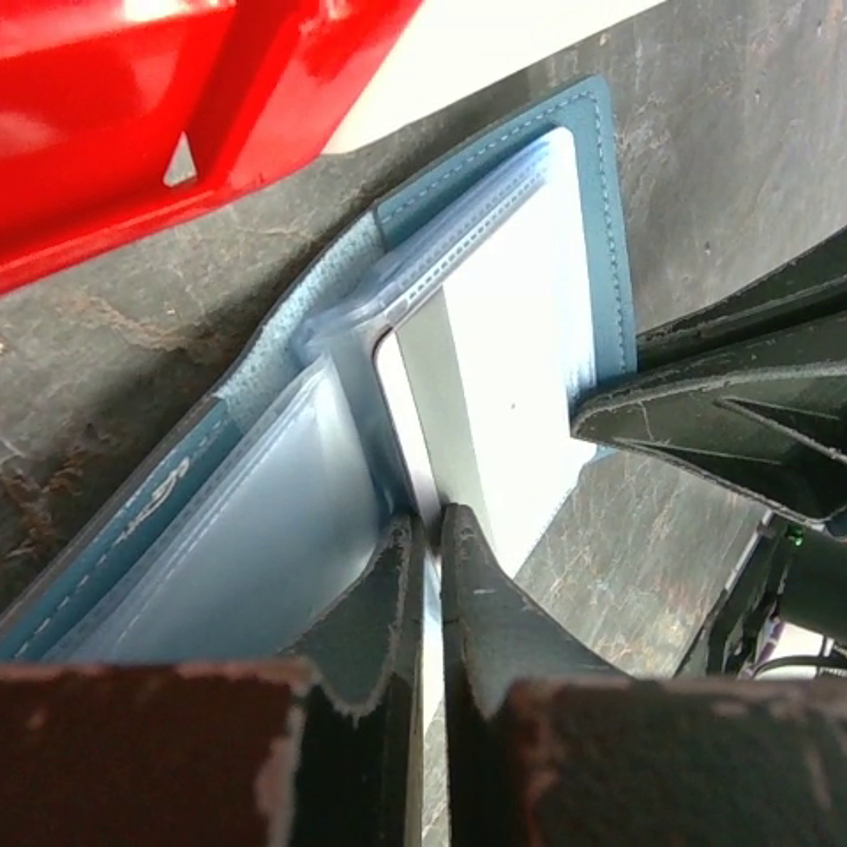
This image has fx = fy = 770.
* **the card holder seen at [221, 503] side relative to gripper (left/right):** left
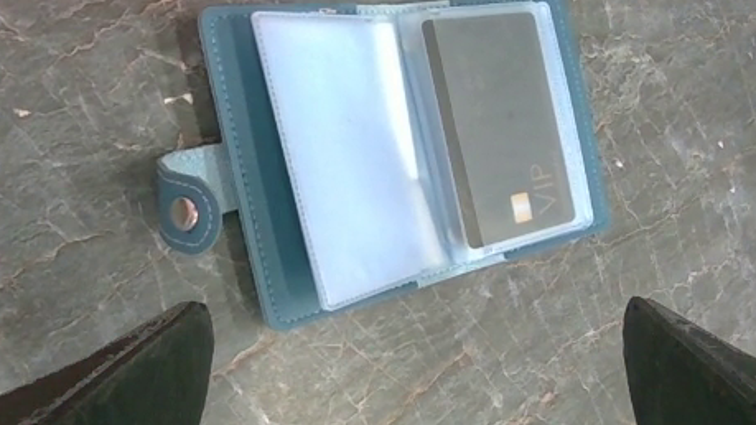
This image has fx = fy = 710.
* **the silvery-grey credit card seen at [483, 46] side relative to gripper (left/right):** right
